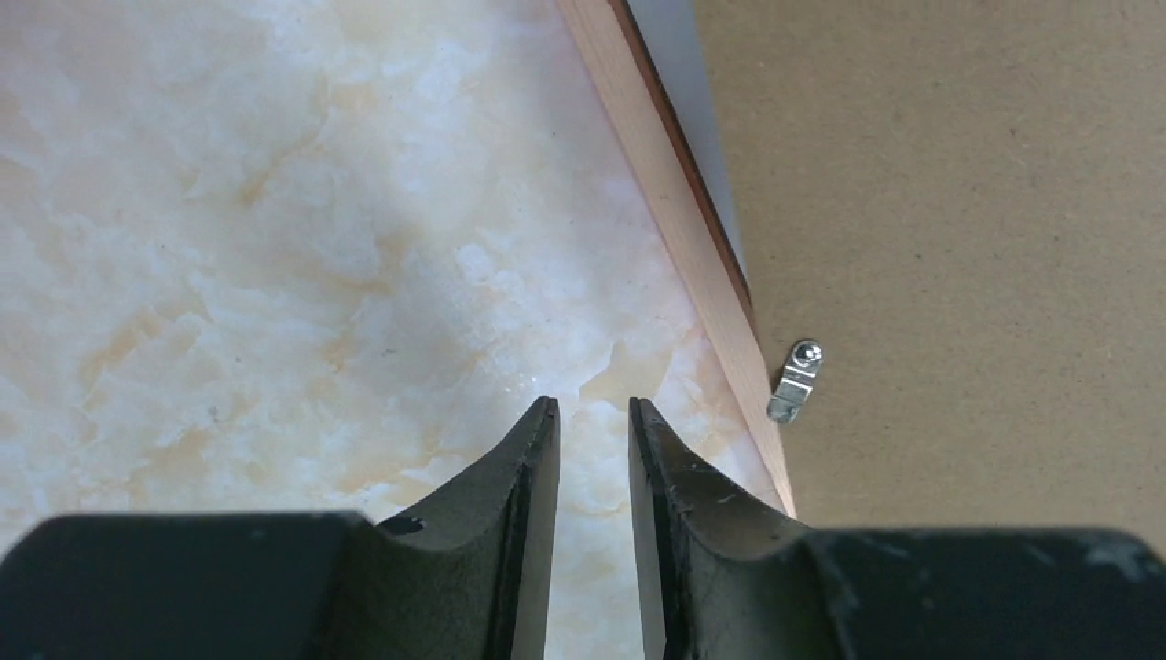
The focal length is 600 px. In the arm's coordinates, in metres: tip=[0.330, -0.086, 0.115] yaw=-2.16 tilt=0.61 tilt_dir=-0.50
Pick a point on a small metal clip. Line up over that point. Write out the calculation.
Small metal clip: at (803, 363)
Going straight down, the gripper lands at: (607, 315)
Offset right in the picture ≈ 0.052 m
Offset up in the picture ≈ 0.013 m (as if seen from straight overhead; perspective puts the point's pixel below the landing spot)
Picture right, in the arm's axes = (cos(yaw), sin(yaw)) = (cos(-2.16), sin(-2.16)) = (-0.556, -0.831)
Picture up, in the arm's axes = (-sin(yaw), cos(yaw)) = (0.831, -0.556)
Move = offset right × picture right + offset up × picture up = 0.052 × (-0.556, -0.831) + 0.013 × (0.831, -0.556) = (-0.018, -0.050) m
New position = tip + move = (0.330, -0.086) + (-0.018, -0.050) = (0.312, -0.136) m
Length of the move = √((-0.018)² + (-0.050)²) = 0.053 m
Already lined up (within 0.02 m)? 0.053 ≥ 0.02, so no
